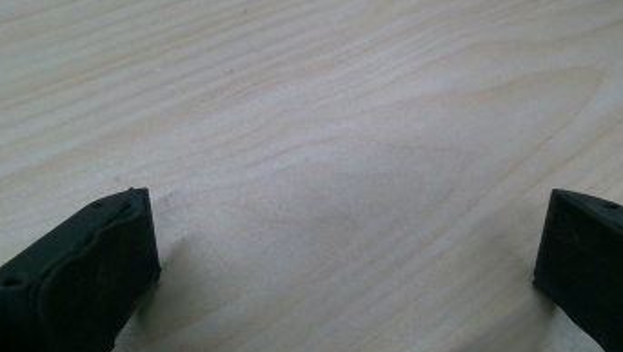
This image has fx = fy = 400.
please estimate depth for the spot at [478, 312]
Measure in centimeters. roughly 9.4 centimeters
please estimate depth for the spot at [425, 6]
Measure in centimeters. roughly 14.1 centimeters
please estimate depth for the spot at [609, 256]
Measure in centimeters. roughly 6.8 centimeters
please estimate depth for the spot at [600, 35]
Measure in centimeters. roughly 13.5 centimeters
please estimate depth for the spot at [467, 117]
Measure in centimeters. roughly 12.0 centimeters
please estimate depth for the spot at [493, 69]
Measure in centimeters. roughly 12.8 centimeters
